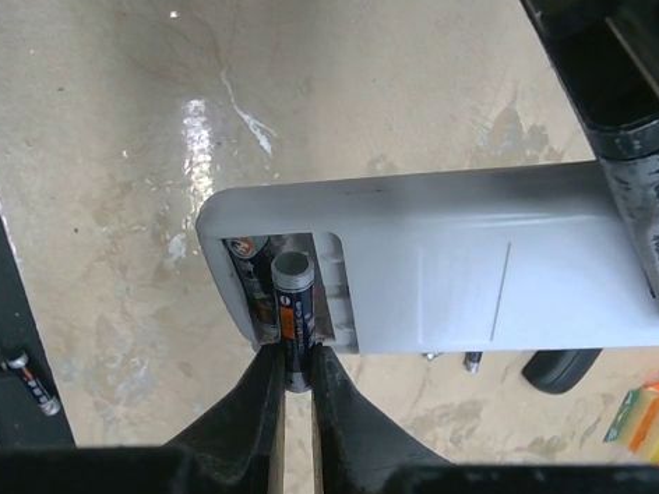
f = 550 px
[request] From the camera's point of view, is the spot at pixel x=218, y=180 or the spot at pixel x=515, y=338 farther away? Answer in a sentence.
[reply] The spot at pixel x=218, y=180 is the more distant one.
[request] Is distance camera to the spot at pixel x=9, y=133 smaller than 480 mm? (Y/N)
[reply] Y
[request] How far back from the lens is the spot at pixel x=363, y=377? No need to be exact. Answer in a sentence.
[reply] It's 369 mm away.
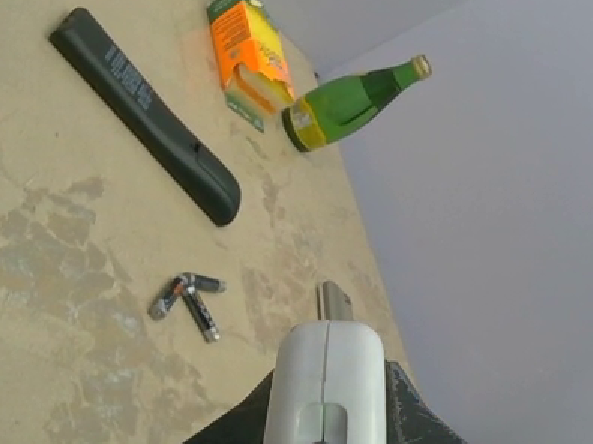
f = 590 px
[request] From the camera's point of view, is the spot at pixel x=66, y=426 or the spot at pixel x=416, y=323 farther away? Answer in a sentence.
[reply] The spot at pixel x=416, y=323 is the more distant one.
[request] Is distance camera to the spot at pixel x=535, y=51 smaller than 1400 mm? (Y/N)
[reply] Y
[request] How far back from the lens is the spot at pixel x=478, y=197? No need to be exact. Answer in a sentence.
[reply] It's 842 mm away.
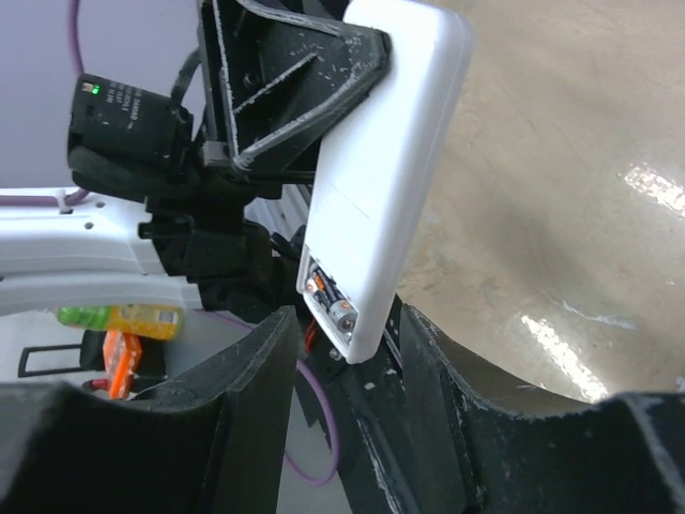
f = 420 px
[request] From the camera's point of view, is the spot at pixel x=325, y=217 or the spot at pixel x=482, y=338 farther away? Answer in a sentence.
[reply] The spot at pixel x=482, y=338 is the more distant one.
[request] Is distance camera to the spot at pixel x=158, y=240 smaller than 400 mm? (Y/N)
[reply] Y
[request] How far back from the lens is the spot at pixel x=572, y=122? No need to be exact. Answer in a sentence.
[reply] It's 312 mm away.
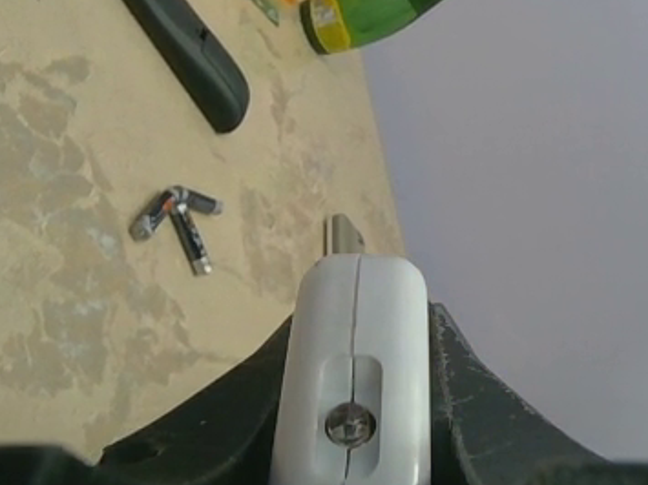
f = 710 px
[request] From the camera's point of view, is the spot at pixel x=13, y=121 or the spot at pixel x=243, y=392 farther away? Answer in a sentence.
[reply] The spot at pixel x=13, y=121 is the more distant one.
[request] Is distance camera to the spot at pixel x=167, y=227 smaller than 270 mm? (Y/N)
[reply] N
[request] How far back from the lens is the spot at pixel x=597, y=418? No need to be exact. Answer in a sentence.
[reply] It's 768 mm away.
